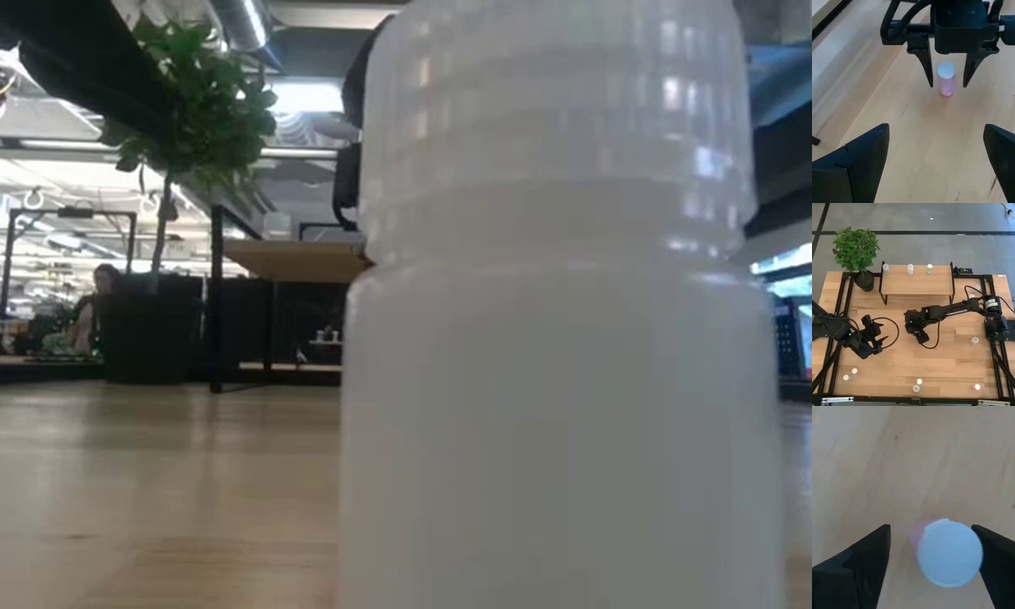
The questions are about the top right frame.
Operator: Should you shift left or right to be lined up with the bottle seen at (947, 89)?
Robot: Looks like right.
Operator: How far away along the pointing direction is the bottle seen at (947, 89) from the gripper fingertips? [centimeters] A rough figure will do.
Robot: Still 19 cm.
